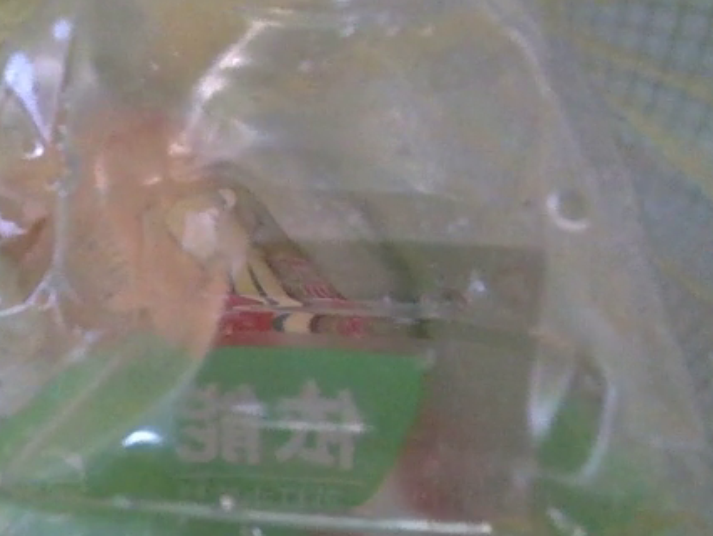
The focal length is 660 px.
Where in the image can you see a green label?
(287,419)

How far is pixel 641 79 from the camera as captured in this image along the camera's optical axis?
23.8cm

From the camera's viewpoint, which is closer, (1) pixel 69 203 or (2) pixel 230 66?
(1) pixel 69 203

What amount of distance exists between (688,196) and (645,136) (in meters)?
0.026

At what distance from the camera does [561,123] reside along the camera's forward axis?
0.238 meters

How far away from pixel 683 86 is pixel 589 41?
37mm

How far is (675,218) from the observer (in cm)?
24.1

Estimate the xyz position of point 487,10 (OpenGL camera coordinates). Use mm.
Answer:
(45, 89, -238)

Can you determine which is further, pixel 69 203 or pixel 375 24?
pixel 375 24

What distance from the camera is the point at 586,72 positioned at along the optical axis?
0.774 feet

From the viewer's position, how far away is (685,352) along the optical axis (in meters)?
0.242

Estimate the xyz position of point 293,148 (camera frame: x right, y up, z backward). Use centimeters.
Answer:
(-2.2, 4.2, -23.1)

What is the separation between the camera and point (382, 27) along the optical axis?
243mm

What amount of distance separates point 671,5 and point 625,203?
68 mm

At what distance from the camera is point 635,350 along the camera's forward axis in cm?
23.8

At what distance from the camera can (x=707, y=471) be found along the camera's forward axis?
24.5cm

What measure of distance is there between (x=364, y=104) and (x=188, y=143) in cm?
6.4
